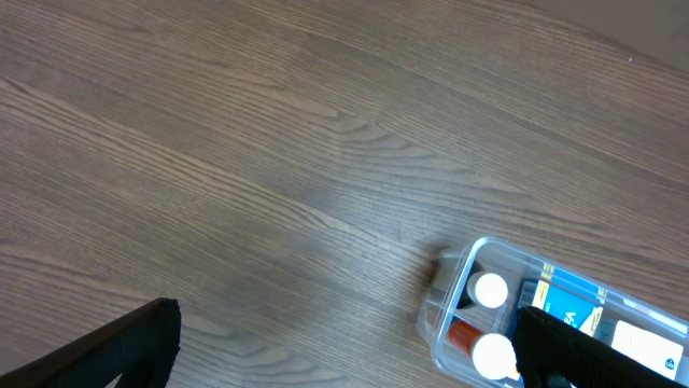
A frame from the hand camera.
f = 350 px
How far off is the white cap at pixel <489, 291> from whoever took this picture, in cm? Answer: About 30 cm.
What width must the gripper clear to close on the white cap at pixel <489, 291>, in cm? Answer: The white cap at pixel <489, 291>: about 3 cm.
